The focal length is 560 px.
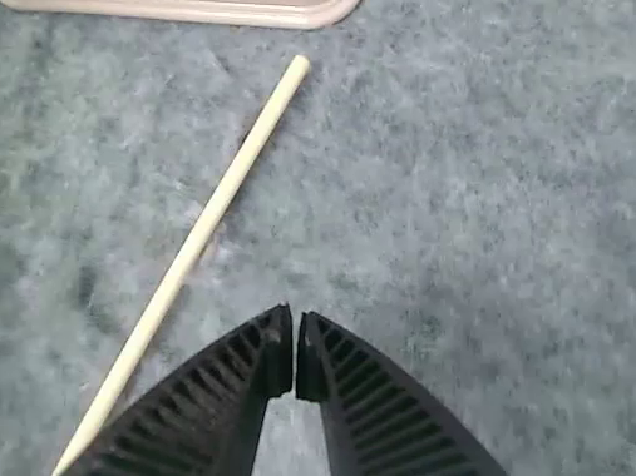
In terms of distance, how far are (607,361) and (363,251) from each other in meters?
0.07

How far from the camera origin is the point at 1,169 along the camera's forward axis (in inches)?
7.81

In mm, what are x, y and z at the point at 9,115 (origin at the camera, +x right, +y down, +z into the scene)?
(-110, -44, 205)

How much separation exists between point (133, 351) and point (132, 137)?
0.07 metres

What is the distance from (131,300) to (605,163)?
0.488ft

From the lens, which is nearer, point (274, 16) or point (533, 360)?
point (533, 360)

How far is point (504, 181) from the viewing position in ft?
0.55

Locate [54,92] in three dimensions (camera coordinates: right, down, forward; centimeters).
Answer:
(-9.4, -5.2, 20.4)

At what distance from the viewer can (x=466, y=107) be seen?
176mm

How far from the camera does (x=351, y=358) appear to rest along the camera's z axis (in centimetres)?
11.2

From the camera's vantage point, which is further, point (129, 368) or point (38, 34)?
point (38, 34)

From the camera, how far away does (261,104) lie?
189 millimetres

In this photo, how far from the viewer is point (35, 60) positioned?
0.688 ft

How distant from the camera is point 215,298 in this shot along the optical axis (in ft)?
0.57

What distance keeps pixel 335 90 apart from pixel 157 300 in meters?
0.09

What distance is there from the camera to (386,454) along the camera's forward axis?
0.288ft

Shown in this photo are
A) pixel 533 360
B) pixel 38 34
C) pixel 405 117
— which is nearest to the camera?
pixel 533 360

